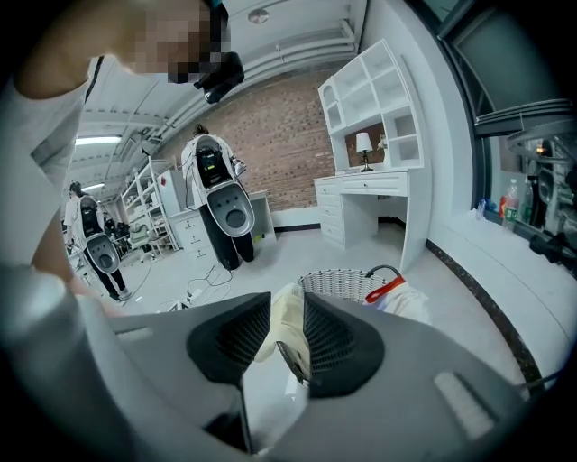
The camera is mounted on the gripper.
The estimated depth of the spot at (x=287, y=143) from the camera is one hundred eighty-four centimetres.
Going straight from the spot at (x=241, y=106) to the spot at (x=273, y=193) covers one hundred sixty-one centimetres.
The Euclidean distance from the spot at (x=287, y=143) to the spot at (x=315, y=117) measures fifty-five centimetres.
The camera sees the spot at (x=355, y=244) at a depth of one hundred forty centimetres.
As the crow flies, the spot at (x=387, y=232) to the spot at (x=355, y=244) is fifty-one centimetres.
